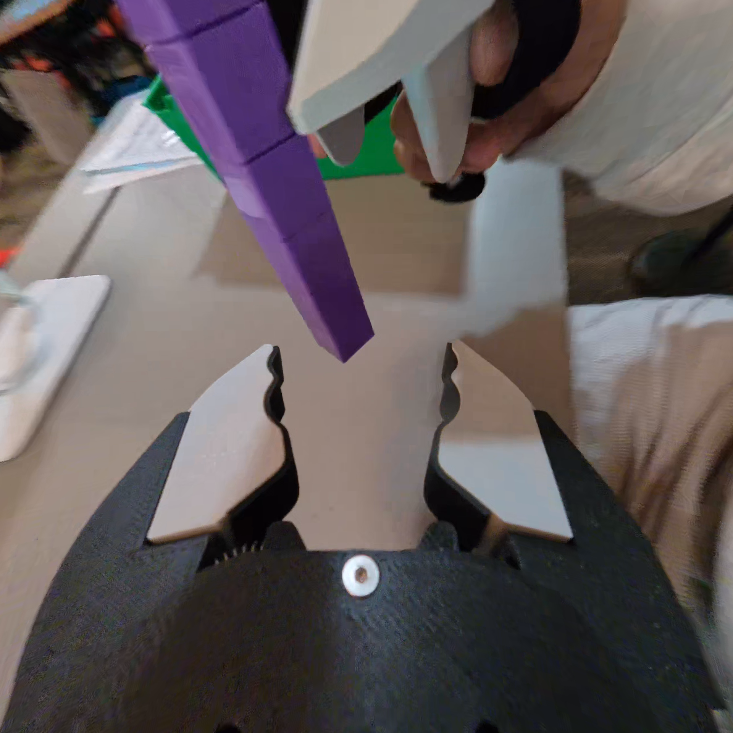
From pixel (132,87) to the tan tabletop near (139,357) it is 2821 mm.
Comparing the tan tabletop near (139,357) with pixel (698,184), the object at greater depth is the tan tabletop near (139,357).
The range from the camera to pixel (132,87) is 2021 mm.
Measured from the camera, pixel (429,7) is 63 mm away.
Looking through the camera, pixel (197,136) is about 73 mm away.
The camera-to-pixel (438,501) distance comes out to 74 mm.
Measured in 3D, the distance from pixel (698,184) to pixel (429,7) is 202 mm.
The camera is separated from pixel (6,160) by 3128 mm.
